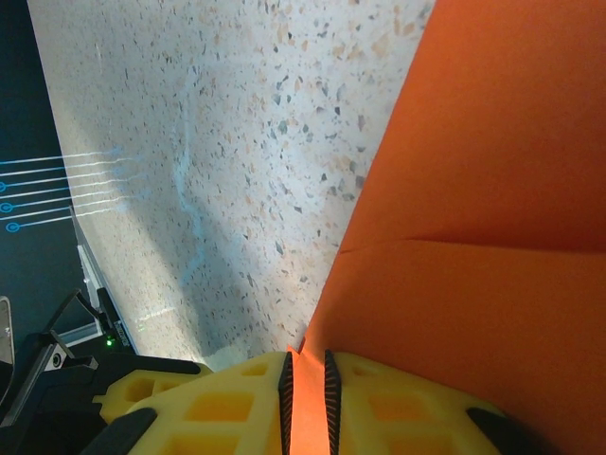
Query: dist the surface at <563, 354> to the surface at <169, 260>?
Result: 19.3 centimeters
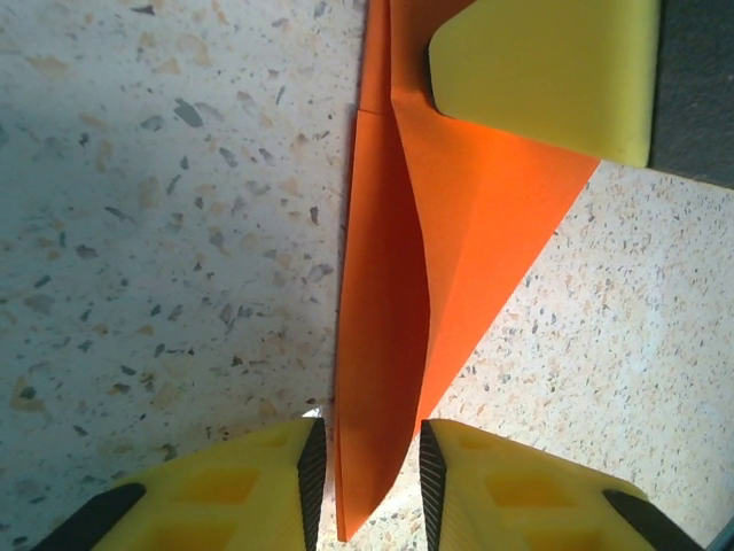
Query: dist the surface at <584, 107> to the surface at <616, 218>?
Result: 10.9 centimeters
